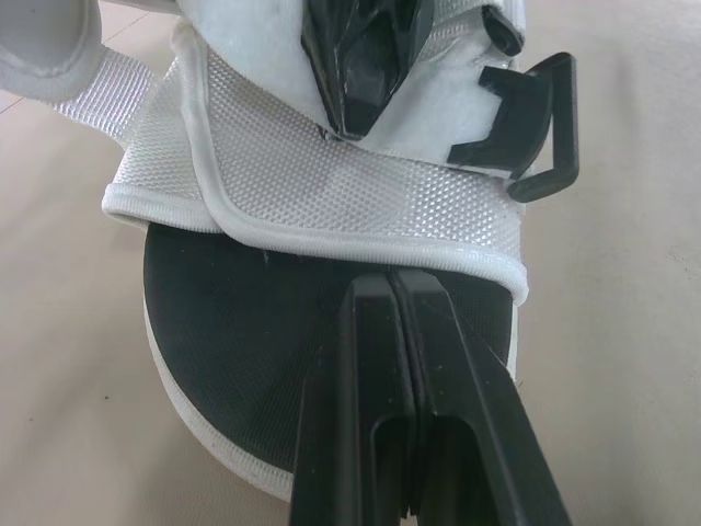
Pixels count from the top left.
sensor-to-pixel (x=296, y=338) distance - 98 millimetres
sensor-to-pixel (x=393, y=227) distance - 102 millimetres
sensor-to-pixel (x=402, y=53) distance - 90 millimetres
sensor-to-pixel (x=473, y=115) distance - 108 millimetres
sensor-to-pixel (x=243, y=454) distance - 89 millimetres
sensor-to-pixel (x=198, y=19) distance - 87 millimetres
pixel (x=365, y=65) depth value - 91 millimetres
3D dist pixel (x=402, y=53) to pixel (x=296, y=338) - 66 millimetres
